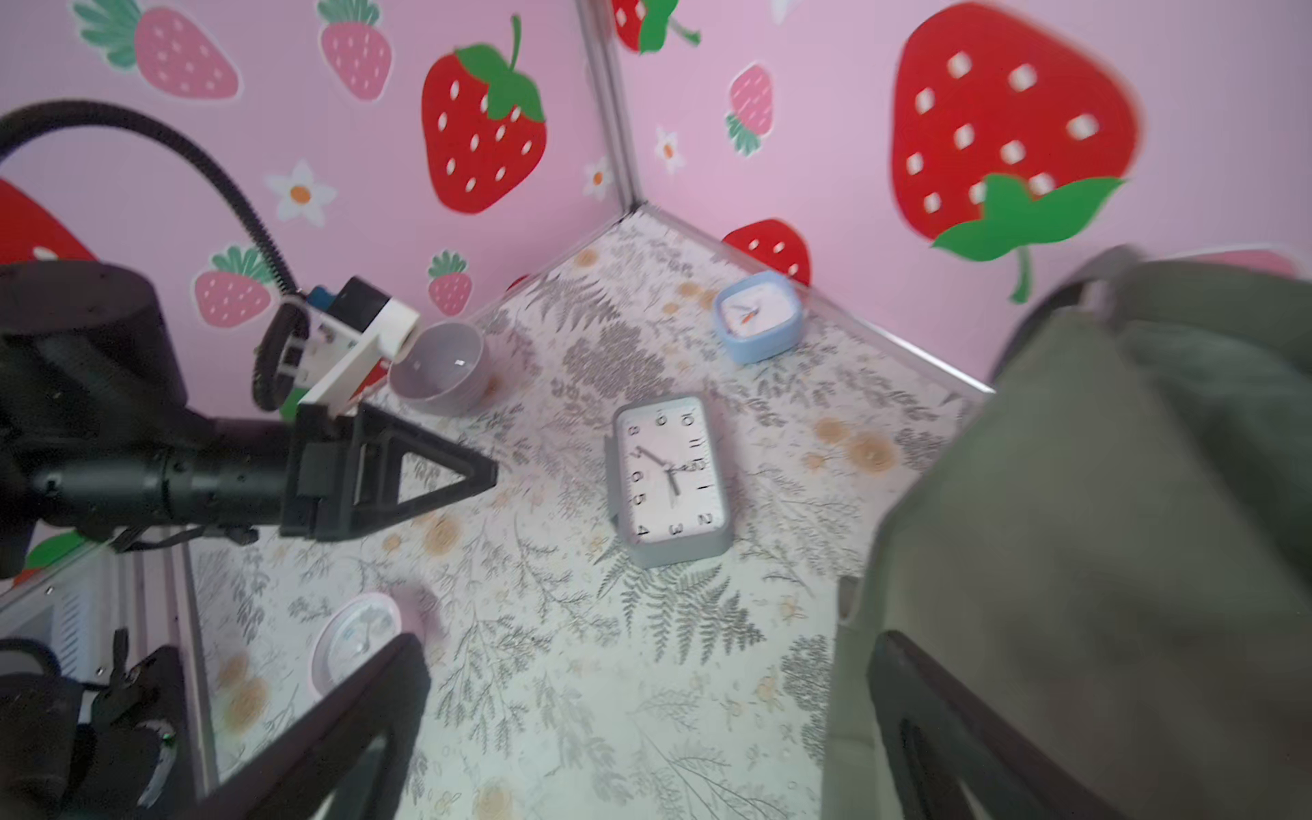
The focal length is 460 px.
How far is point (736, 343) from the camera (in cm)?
50.1
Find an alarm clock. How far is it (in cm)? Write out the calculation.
Location: (758, 305)
Edges: (717, 333), (799, 301)
Span in pixels = sqrt((799 - 717)^2 + (333 - 301)^2) = 88 px
True span ≈ 9.6 cm
Distance from the camera = focal length * true span / span in pixels = 460 * 9.6 / 88 = 50.2 cm
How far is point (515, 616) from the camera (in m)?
0.41
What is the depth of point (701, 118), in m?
0.57
